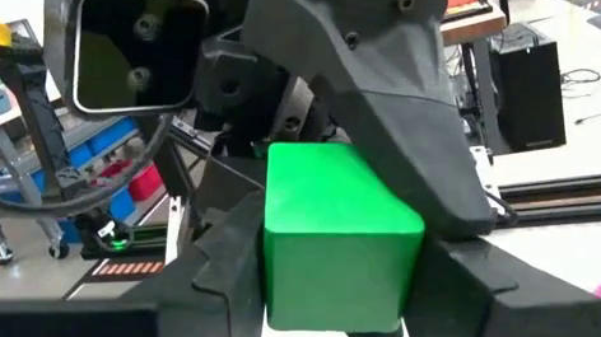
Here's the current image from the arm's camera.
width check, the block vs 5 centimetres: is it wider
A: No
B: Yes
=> A: No
